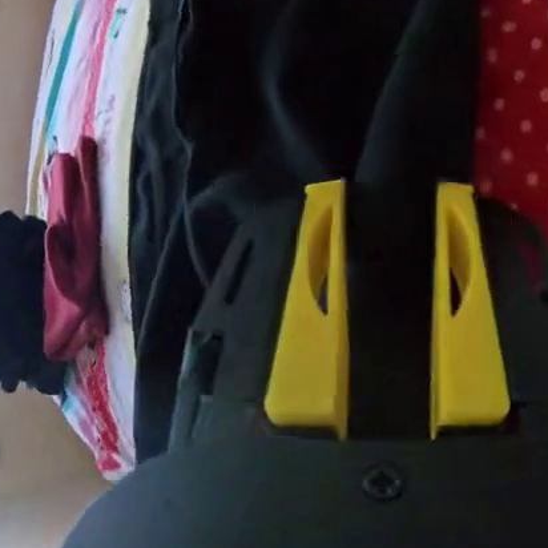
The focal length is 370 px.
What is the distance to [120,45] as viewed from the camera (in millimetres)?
485

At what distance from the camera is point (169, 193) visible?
35.9 cm

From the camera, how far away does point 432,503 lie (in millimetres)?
46

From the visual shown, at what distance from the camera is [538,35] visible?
123 mm

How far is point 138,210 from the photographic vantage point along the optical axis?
41.0cm

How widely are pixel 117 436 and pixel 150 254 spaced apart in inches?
13.83

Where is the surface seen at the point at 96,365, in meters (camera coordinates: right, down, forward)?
(-0.299, 0.156, 0.605)

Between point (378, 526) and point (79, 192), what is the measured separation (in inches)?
23.91

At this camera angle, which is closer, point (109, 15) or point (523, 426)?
point (523, 426)

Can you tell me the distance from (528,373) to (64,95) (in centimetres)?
92.8

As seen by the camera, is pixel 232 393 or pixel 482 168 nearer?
pixel 232 393

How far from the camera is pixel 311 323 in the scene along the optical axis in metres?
0.08

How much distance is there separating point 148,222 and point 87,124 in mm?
321

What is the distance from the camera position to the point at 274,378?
0.07 metres

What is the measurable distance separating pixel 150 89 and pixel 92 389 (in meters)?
0.50

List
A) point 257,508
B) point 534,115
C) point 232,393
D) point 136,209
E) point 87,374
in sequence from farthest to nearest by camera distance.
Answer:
point 87,374 → point 136,209 → point 534,115 → point 232,393 → point 257,508

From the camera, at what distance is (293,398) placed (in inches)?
2.72

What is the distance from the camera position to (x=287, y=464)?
0.180 ft

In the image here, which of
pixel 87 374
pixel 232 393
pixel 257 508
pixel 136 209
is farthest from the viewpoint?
pixel 87 374

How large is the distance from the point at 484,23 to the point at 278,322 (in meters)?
0.18

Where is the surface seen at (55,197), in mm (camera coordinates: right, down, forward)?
(-360, -103, 562)

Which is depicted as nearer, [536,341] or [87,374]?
[536,341]

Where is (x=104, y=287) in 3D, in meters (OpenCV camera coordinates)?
(-0.247, 0.027, 0.535)
